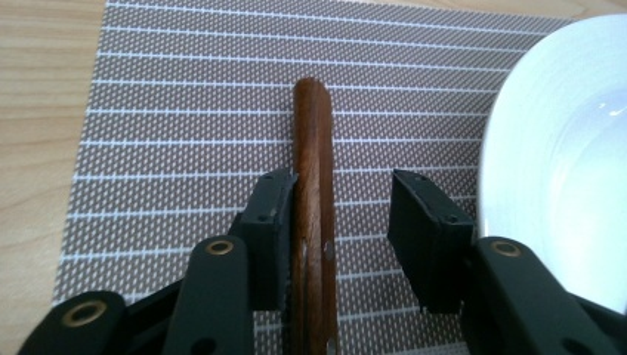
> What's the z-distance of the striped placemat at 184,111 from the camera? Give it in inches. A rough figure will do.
About 5 inches.
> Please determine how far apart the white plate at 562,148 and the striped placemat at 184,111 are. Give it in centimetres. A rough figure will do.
I'd say 14 centimetres.
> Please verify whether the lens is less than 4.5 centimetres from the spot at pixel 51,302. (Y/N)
N
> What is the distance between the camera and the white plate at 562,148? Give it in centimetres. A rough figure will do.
Estimated at 12 centimetres.
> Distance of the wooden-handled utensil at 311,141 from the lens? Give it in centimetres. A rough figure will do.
About 10 centimetres from the camera.
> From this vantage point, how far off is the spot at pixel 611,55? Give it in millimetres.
That's 124 millimetres.
